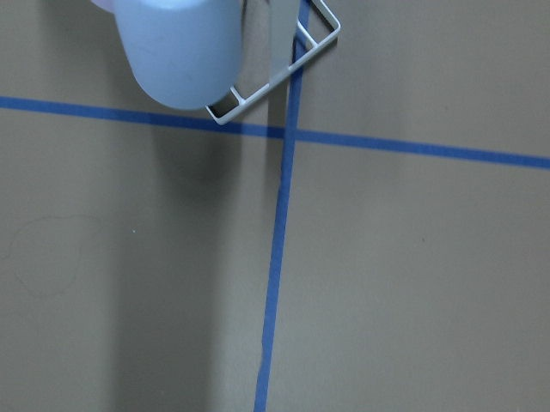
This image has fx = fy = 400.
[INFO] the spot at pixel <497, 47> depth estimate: 34.6 centimetres.
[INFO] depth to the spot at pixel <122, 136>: 34.1 centimetres.
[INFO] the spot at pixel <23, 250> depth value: 34.0 centimetres.
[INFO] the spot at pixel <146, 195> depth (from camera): 34.2 centimetres.
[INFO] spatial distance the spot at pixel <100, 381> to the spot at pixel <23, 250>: 13.1 centimetres.
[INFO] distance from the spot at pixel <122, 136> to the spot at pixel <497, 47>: 33.5 centimetres.
